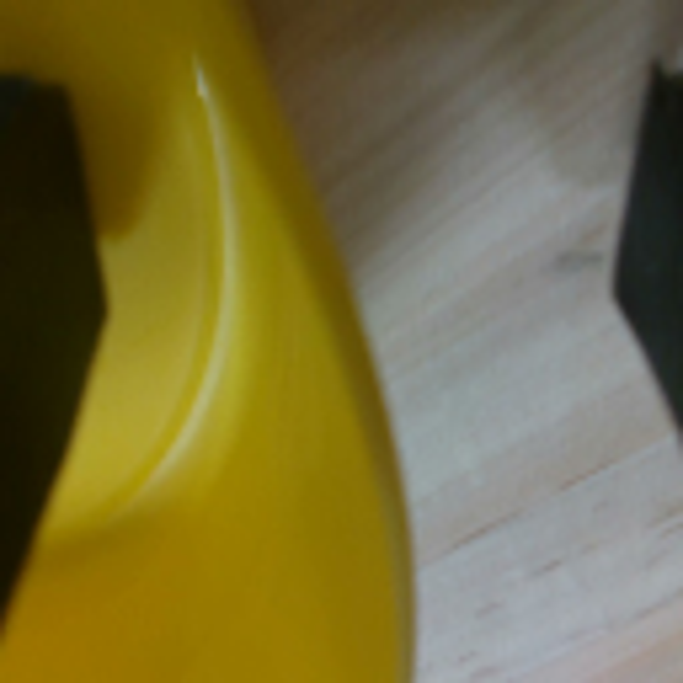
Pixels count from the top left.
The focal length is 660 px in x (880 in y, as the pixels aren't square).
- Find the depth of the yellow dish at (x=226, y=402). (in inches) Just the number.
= 3.2
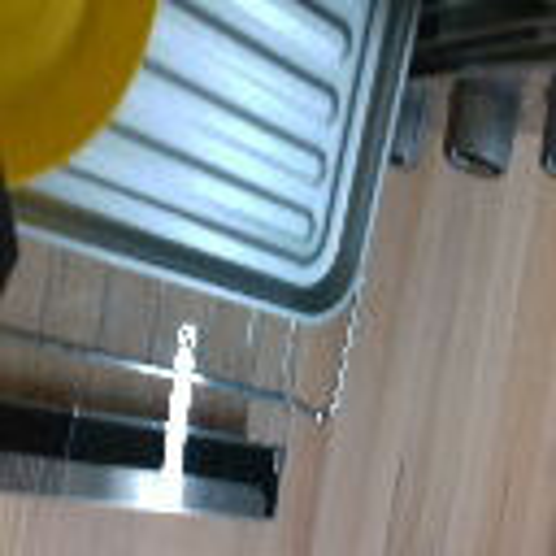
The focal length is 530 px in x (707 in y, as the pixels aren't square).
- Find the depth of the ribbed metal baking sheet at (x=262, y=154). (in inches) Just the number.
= 9.4
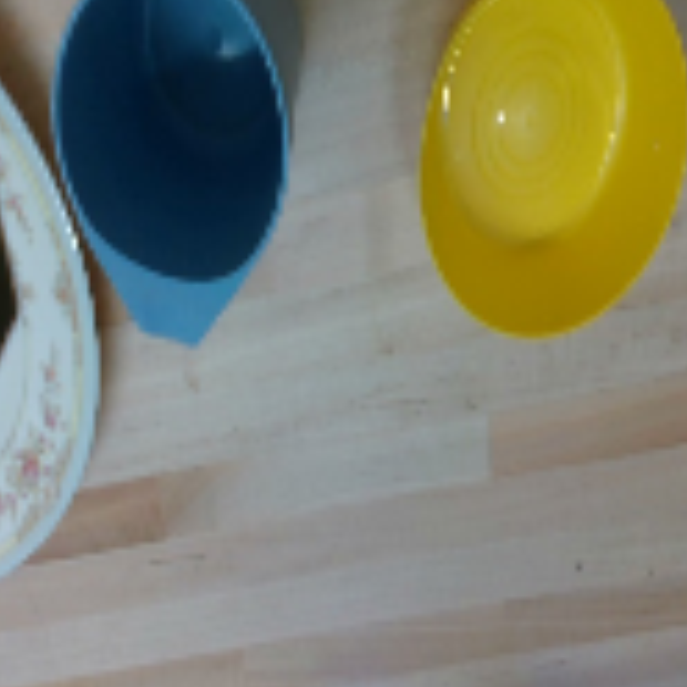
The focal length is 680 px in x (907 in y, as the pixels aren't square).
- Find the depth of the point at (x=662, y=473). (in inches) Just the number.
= 15.9
